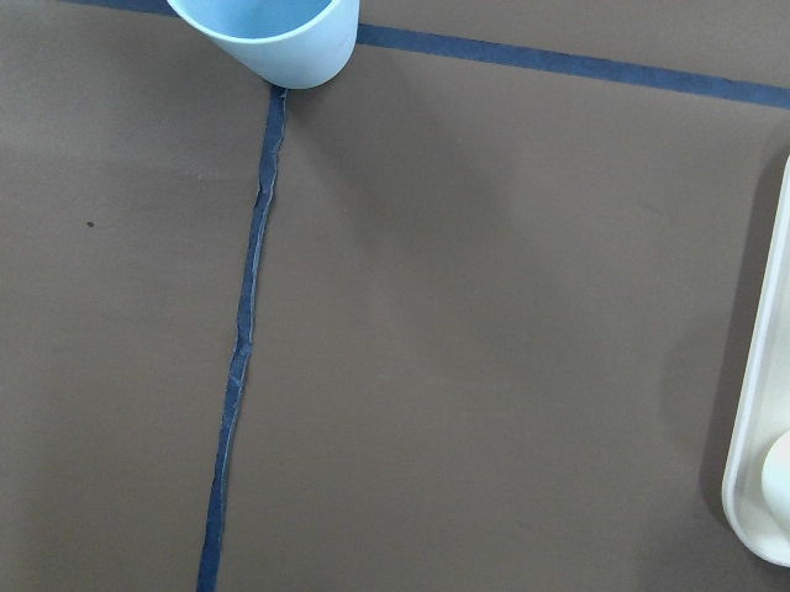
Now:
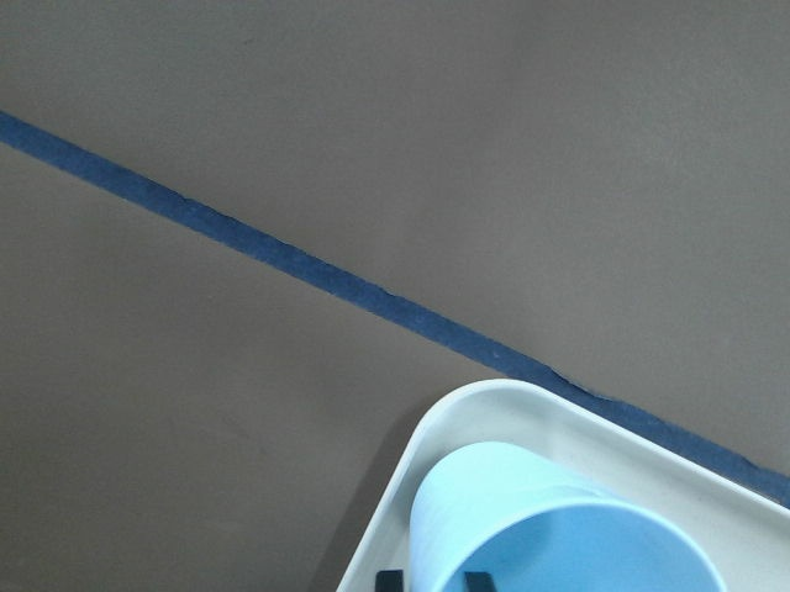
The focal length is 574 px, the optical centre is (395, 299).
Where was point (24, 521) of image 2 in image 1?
[523, 310]
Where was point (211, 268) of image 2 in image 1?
[601, 100]
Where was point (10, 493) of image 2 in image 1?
[509, 293]
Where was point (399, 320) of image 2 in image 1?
[743, 98]
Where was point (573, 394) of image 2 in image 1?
out of view
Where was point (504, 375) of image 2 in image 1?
out of view
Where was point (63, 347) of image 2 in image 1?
[517, 184]
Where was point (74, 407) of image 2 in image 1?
[536, 223]
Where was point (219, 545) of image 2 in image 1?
[660, 293]
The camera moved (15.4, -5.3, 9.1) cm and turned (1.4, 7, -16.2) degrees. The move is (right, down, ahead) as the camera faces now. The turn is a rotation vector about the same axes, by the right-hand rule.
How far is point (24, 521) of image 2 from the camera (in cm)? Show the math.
Match in image 1: (523, 310)
Lens distortion: small
Corrected for the turn = (523, 310) rotated by (-1.4, -7, 16.2) degrees = (442, 348)
Disparity in x = 442 - 24 = 418 px
Pixels from centre = 442 - 395 = 47 px
Depth = (focal length · move right - pixels from centre · move ahead) / disparity = (574 · 15.4 - 47 · 9.1) / 418 = (8839.6 - 427.7) / 418 = 8411.9 / 418 = 20.1 cm
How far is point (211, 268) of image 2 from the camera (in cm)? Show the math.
Match in image 1: (601, 100)
Lens distortion: small
Corrected for the turn = (601, 100) rotated by (-1.4, -7, 16.2) degrees = (567, 176)
Disparity in x = 567 - 211 = 356 px
Pixels from centre = 567 - 395 = 172 px
Depth = (focal length · move right - pixels from centre · move ahead) / disparity = (574 · 15.4 - 172 · 9.1) / 356 = (8839.6 - 1565.2) / 356 = 7274.4 / 356 = 20.4 cm
